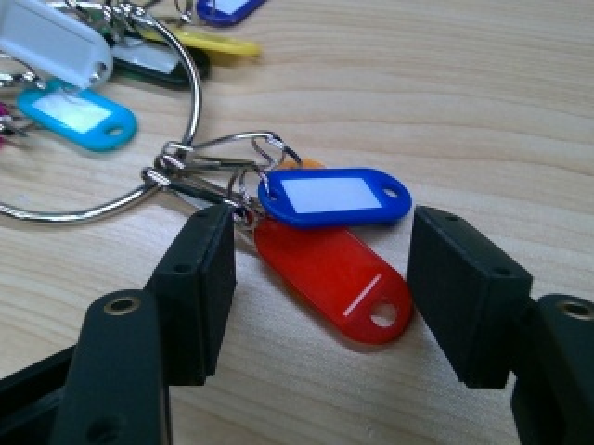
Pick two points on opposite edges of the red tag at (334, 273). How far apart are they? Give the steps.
Physical size ≈ 2.1 cm
Opposite edges: (310, 301), (361, 243)
Size in pixels = √((361 - 310)² + (301 - 243)²) = 77 px
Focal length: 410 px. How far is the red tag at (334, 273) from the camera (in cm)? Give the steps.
Distance from the camera = focal length · physical size / size in pixels = 410 · 2.1 / 77 = 11.2 cm
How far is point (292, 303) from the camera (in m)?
0.11
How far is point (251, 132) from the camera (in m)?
0.14
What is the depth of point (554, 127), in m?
0.14
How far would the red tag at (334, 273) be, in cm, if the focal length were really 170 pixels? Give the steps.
Distance from the camera = focal length · physical size / size in pixels = 170 · 2.1 / 77 = 4.6 cm
